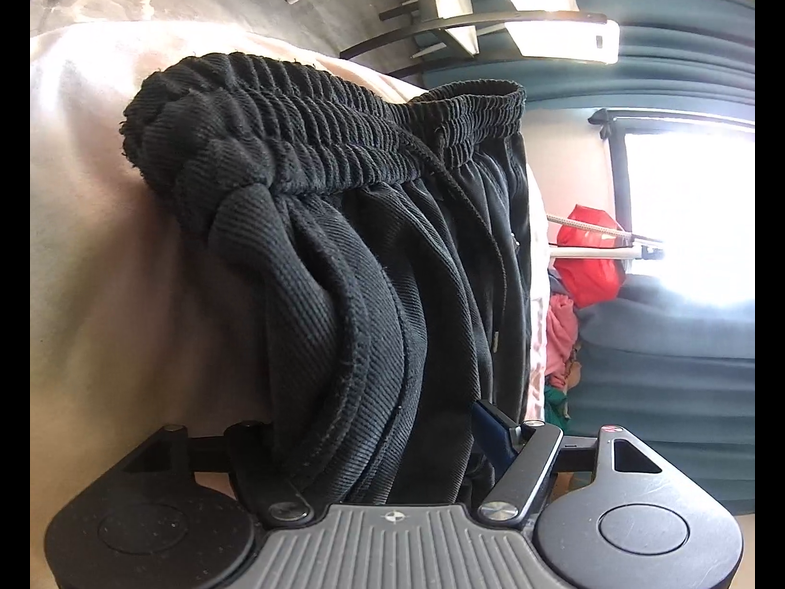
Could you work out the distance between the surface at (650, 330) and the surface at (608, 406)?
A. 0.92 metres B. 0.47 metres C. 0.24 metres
B
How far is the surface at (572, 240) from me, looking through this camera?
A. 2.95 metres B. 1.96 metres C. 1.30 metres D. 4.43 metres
C
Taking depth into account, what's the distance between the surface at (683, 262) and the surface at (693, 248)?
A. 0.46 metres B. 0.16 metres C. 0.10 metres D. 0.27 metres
C
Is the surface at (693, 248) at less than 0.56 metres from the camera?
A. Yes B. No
B
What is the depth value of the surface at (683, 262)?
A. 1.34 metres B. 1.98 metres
A
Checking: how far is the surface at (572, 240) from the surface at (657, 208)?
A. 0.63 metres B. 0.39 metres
A
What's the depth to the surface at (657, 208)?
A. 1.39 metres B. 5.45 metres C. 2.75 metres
A
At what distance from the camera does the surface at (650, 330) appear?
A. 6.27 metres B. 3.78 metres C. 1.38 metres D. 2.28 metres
C
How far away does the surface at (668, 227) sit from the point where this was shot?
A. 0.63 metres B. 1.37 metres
B
